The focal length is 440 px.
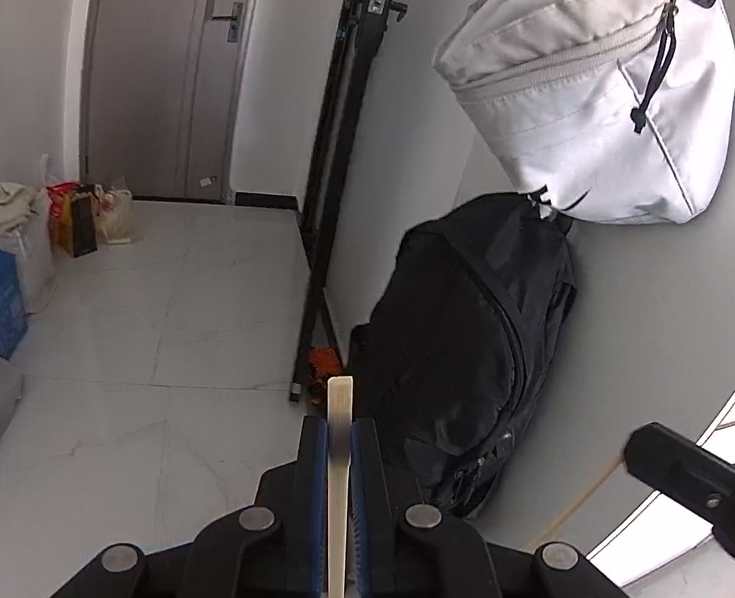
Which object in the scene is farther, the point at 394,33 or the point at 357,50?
the point at 394,33

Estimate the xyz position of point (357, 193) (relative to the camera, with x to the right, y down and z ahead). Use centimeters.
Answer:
(-2.8, -30.8, 126.0)

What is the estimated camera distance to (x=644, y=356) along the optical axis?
334 millimetres

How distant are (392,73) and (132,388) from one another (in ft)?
3.516

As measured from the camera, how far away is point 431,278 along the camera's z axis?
0.451 m

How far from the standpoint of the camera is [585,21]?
7.17 inches

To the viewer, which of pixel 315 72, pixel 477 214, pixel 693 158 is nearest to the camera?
pixel 693 158

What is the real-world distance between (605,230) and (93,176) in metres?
2.457

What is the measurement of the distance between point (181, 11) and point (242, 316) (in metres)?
1.581

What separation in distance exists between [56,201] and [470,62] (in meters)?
1.718

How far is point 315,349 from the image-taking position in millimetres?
1239

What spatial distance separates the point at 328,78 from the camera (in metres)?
1.881

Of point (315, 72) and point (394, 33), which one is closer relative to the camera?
point (394, 33)

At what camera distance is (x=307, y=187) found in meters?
2.235

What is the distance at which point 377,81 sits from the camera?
3.688 feet

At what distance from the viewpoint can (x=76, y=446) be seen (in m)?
0.829

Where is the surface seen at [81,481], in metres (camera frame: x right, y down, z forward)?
(-0.624, 0.397, 0.756)

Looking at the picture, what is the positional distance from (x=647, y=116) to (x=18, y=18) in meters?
1.912

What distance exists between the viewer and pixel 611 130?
0.834 feet

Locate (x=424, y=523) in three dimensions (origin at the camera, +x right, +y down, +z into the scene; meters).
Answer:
(0.011, 0.041, 0.073)

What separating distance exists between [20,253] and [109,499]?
78.6cm

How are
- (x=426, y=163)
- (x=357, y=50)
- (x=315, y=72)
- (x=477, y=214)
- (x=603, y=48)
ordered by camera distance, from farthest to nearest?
(x=315, y=72) → (x=426, y=163) → (x=357, y=50) → (x=477, y=214) → (x=603, y=48)

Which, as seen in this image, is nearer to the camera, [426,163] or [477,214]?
[477,214]
